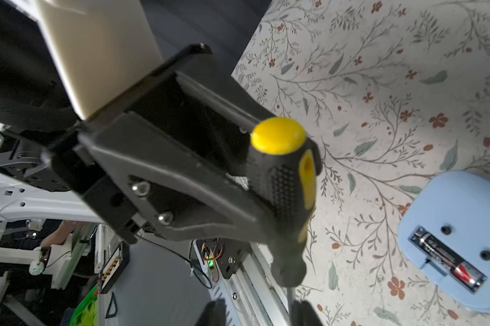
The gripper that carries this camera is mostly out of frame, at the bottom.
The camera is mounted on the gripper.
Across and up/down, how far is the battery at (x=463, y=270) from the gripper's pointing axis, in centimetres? Right by 16.0 cm, then down by 8.6 cm
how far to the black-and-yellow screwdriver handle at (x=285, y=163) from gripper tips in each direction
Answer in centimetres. Right by 0.7 cm, then up by 4.6 cm, then forward by 1.6 cm
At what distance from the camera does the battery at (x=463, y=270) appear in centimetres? ~22.0 cm
